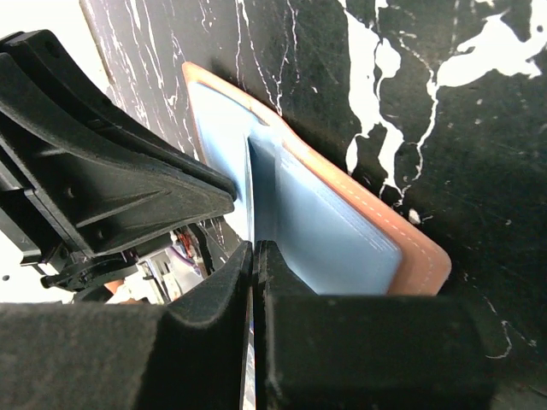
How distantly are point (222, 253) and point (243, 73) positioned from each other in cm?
20.4

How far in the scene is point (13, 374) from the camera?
2.9 cm

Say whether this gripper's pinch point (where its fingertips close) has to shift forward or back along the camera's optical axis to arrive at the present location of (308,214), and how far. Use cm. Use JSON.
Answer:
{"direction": "back", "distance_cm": 2.4}

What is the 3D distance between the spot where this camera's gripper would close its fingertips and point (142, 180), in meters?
0.066

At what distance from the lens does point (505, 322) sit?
0.275 ft

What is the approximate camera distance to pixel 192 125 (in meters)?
0.231

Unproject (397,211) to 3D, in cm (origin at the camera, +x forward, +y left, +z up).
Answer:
(10.1, -3.7, -0.1)

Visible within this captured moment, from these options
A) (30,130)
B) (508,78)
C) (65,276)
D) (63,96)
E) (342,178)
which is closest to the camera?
(508,78)

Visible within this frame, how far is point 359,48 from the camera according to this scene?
8.8 cm

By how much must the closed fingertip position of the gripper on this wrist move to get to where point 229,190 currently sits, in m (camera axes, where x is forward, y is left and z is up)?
(0.036, 0.017, 0.027)

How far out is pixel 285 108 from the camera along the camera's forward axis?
128 millimetres

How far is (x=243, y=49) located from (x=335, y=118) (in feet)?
0.187

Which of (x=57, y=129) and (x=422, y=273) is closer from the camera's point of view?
(x=422, y=273)

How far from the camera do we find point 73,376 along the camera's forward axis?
29 mm

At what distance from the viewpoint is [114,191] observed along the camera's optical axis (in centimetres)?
16.8

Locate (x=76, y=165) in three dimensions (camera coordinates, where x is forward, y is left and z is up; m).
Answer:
(0.155, 0.092, 0.020)

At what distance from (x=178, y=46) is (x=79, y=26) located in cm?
37.5

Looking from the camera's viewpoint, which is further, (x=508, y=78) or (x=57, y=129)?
(x=57, y=129)

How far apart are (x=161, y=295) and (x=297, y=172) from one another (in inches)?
56.47

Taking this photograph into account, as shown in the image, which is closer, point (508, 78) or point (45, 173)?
point (508, 78)

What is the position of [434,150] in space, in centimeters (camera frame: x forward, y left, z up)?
(8.2, -3.9, 1.4)

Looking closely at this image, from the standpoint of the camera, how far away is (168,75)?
23.3 cm

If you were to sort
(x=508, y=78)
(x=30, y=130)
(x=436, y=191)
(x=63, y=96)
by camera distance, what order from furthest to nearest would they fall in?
1. (x=63, y=96)
2. (x=30, y=130)
3. (x=436, y=191)
4. (x=508, y=78)

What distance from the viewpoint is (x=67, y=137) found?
0.456 ft

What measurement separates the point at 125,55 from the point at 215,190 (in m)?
0.228

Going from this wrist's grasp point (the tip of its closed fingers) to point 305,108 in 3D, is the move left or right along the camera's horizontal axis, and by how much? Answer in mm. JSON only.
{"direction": "right", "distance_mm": 19}

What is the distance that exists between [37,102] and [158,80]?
0.135m
